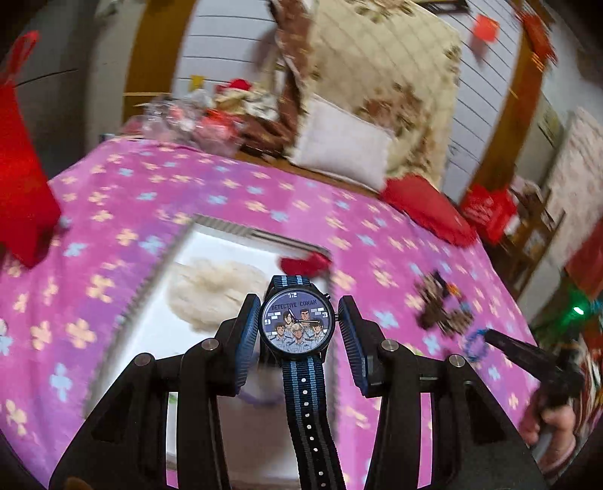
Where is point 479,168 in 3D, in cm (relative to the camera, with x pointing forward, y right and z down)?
(107.2, 113.8, -48.9)

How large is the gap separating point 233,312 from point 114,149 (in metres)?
0.604

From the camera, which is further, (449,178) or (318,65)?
(449,178)

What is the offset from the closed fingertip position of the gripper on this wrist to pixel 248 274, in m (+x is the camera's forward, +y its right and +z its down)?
(0.162, -0.063, 0.001)

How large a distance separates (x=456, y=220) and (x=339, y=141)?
0.547 meters

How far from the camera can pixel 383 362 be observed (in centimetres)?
7.0

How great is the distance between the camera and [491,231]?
936mm

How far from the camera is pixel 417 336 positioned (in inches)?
12.74

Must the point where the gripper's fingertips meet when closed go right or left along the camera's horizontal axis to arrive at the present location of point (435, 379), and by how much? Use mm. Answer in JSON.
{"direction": "right", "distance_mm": 47}

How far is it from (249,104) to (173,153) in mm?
403

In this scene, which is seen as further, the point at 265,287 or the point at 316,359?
the point at 265,287

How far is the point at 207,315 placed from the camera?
0.231 m

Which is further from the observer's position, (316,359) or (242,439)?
(242,439)

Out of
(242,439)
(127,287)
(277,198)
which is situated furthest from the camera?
(277,198)

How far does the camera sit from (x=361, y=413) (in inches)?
8.25

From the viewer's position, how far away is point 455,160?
107.4cm

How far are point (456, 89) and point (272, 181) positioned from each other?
97.5 centimetres

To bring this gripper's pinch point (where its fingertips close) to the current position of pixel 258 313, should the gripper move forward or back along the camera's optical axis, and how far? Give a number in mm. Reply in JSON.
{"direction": "back", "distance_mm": 29}

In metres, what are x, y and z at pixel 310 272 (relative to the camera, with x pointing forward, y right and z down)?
(0.331, 0.017, 0.037)

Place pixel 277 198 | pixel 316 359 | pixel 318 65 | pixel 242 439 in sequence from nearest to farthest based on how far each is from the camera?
pixel 316 359 < pixel 242 439 < pixel 277 198 < pixel 318 65

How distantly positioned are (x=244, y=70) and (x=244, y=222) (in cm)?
89.4

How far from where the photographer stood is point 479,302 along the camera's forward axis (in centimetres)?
45.6

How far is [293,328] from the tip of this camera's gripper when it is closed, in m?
0.035

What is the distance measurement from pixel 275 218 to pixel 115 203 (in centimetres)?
33.8

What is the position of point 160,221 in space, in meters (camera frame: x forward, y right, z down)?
(0.357, -0.243, -0.044)

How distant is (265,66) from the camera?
2.528 ft

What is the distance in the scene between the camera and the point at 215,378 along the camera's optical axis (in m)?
0.064
